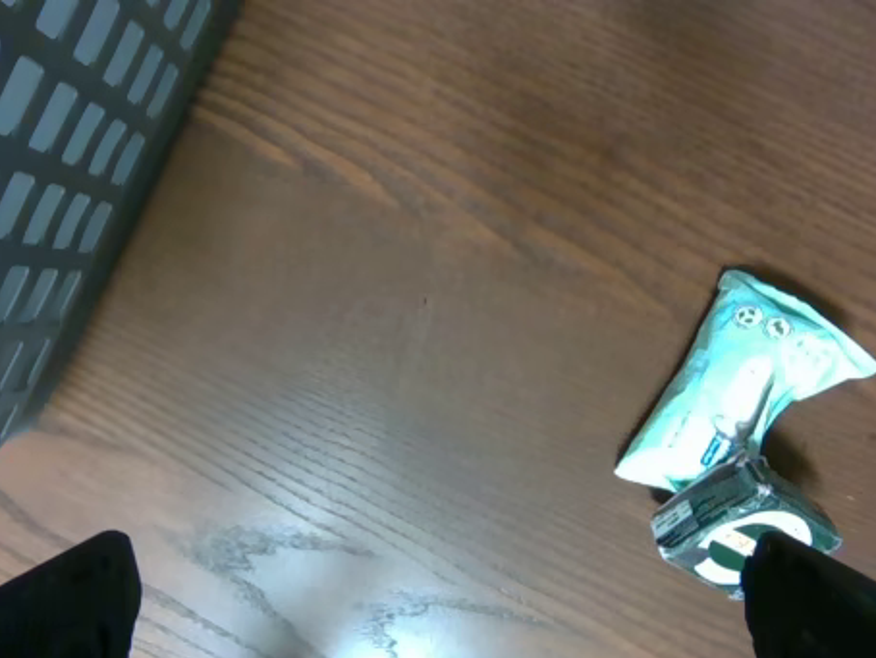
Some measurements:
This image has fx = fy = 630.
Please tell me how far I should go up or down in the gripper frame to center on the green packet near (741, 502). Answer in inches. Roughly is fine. down by 5
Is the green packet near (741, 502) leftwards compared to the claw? no
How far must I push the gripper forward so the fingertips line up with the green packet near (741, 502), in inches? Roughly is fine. 6
